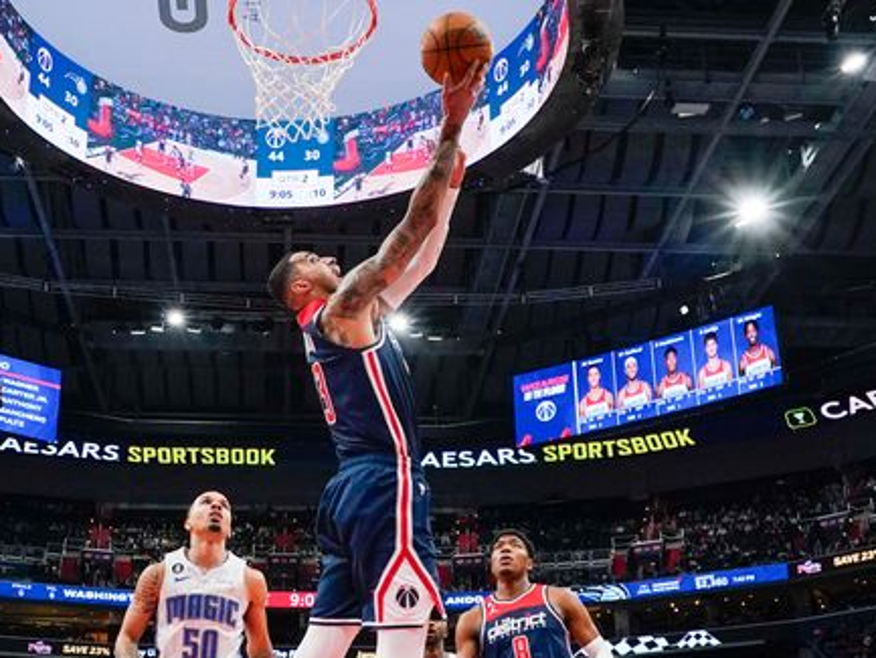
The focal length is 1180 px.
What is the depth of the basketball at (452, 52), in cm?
498.0
